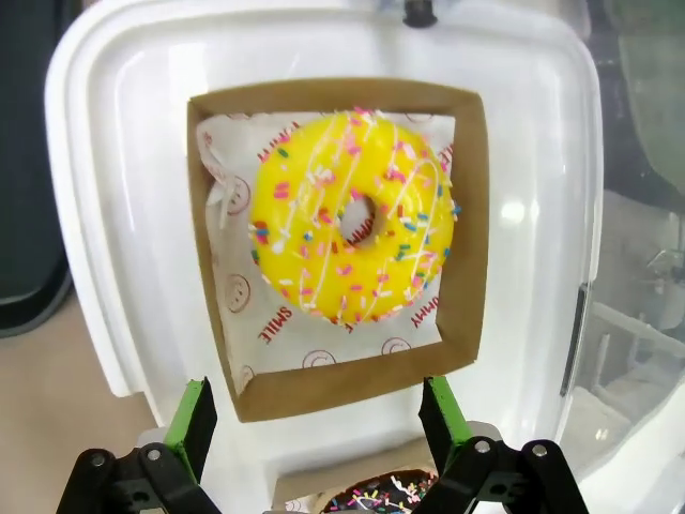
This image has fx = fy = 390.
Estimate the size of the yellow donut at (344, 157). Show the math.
Actual span ≈ 8.7 cm
Opposite edges: (305, 311), (395, 125)
Span in the image = sqrt((395 - 305)^2 + (311 - 125)^2) = 207 px
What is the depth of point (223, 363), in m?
0.156
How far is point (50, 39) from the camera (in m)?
0.123
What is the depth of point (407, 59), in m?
0.178
